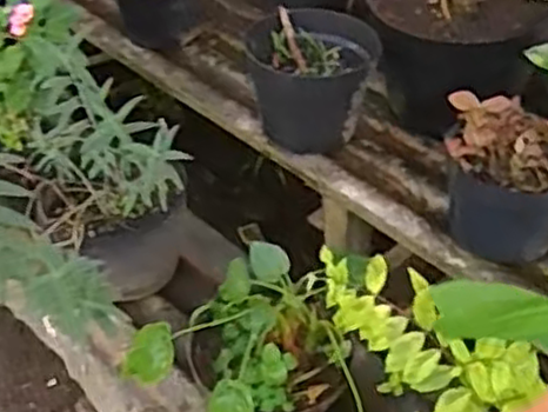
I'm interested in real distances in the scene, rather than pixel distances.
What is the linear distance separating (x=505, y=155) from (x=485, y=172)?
0.034m

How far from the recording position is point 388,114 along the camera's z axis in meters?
1.325

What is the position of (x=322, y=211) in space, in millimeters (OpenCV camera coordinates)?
(72, 8, 1238)

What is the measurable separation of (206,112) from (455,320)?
0.812 metres

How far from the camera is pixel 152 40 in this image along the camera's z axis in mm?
1461

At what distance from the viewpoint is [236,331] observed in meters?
1.125

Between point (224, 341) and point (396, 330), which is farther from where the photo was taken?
point (224, 341)

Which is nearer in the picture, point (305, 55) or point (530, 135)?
point (530, 135)

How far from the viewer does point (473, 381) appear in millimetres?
862

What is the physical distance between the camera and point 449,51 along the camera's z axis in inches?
45.70

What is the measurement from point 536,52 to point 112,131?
0.591m

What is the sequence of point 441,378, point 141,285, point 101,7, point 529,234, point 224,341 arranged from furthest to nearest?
point 101,7
point 141,285
point 224,341
point 529,234
point 441,378

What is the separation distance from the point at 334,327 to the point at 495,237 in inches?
9.25

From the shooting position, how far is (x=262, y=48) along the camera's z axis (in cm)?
121.0

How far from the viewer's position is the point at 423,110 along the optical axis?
48.80 inches

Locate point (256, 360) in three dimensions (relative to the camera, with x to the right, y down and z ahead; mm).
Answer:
(-22, 202, 1093)

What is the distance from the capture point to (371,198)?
1.133 metres

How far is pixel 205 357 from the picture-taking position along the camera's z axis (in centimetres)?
116.3

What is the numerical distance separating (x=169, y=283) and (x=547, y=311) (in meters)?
0.951

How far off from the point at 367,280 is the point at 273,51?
0.406 metres

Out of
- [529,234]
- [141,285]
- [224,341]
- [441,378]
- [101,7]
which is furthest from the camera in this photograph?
[101,7]

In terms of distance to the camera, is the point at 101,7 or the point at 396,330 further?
the point at 101,7

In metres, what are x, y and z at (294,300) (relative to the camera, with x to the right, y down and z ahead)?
(0.026, 0.120, 1.063)
